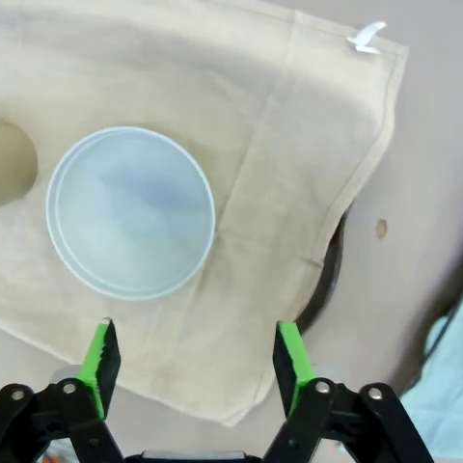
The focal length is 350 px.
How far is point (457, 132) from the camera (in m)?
0.22
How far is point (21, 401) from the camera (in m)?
0.09
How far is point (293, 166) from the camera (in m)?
0.24
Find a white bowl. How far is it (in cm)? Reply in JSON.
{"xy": [131, 212], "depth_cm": 26.2}
